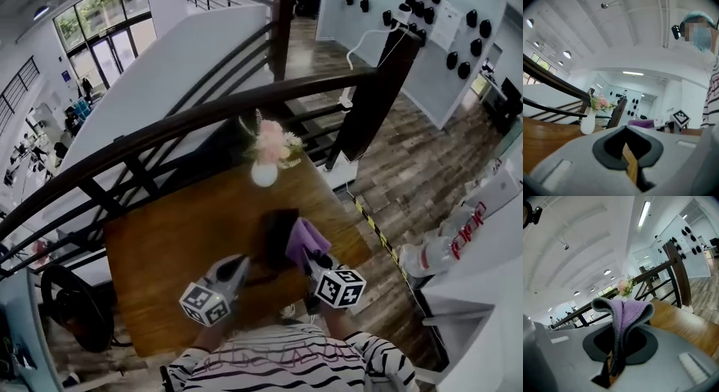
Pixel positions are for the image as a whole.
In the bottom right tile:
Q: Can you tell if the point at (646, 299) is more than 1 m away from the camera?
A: yes
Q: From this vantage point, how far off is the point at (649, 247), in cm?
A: 311.8
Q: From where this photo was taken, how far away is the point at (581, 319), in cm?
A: 76.1
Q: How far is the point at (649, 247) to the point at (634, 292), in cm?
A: 357.1
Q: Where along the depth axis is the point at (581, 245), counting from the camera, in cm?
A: 229.5
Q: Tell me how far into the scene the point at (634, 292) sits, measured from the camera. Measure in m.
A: 2.256
